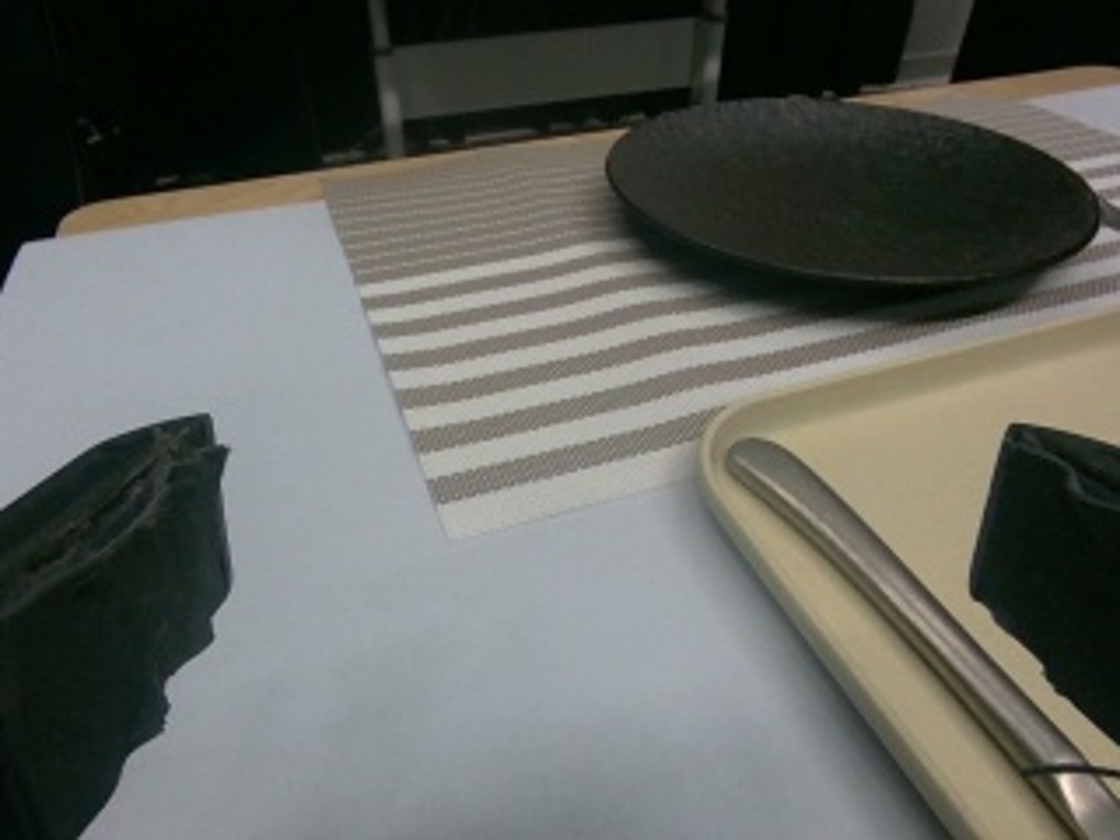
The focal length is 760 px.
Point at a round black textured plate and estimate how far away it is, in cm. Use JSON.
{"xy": [852, 187], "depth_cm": 36.6}
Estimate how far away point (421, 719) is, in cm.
16.7
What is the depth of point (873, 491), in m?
0.21
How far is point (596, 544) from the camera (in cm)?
20.5
